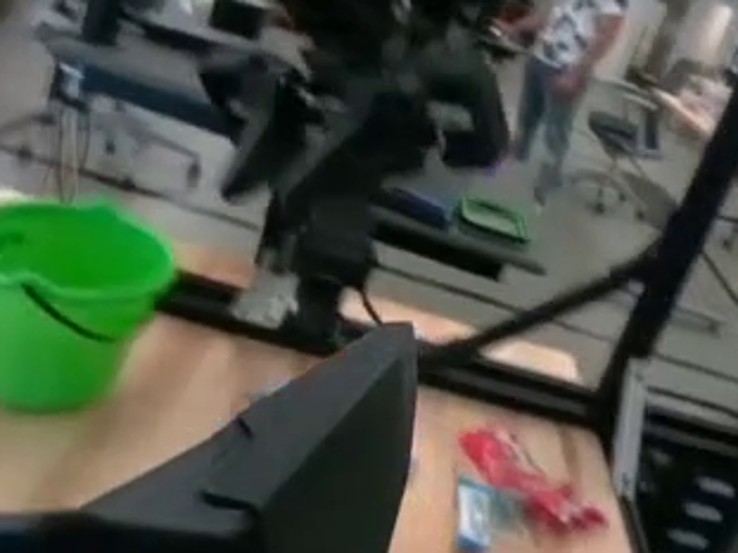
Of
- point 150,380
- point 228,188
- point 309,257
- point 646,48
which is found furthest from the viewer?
point 646,48

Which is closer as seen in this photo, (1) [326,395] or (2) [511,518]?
(1) [326,395]

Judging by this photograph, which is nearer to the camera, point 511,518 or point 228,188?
point 228,188

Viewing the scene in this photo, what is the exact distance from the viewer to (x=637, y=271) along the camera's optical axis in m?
0.824

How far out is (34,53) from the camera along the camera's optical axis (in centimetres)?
438.0

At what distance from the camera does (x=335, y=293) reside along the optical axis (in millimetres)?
881

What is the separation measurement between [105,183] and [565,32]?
2.248 metres

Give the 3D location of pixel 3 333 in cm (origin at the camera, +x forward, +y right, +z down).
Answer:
(65.0, -27.1, 4.1)

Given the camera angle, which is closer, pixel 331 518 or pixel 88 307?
pixel 331 518

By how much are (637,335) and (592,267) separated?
126.43 inches

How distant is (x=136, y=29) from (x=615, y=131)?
13.790 feet

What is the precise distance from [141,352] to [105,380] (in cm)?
9.9

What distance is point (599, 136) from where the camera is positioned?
197.53 inches

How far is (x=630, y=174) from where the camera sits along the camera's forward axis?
16.489 feet

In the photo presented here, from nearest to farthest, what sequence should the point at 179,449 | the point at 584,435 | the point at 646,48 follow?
1. the point at 179,449
2. the point at 584,435
3. the point at 646,48

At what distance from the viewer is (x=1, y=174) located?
119.40 inches

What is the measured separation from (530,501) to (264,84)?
0.495m

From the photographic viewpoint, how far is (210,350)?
2.784 feet

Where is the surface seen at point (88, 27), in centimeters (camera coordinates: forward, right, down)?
(121.5, -40.7, -37.2)

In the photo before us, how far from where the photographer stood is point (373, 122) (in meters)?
0.406

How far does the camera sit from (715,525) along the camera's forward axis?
93.1 cm

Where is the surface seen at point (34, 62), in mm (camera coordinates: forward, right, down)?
(4225, -1665, -1096)

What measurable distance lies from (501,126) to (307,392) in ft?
1.163
